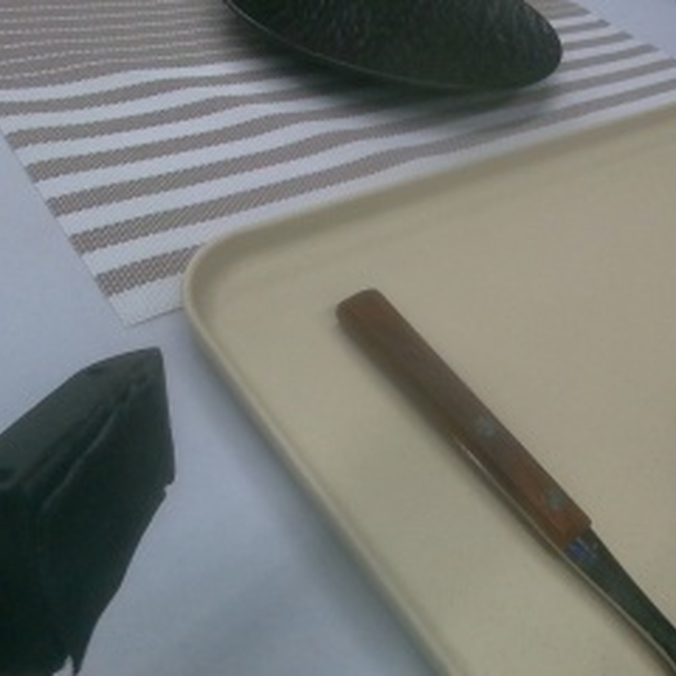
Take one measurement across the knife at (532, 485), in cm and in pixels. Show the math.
Physical span ≈ 1.3 cm
Edges: (512, 505), (545, 474)
Span in pixels = √((545 - 512)² + (505 - 474)²) = 45 px
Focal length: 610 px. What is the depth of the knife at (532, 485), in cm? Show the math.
Distance = focal length · physical span / span in pixels = 610 · 1.3 / 45 = 17.6 cm
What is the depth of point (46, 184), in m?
0.23
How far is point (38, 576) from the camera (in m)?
0.06
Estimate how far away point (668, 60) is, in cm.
45.5
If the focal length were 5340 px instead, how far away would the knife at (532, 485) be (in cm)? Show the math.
Distance = focal length · physical span / span in pixels = 5340 · 1.3 / 45 = 154.3 cm
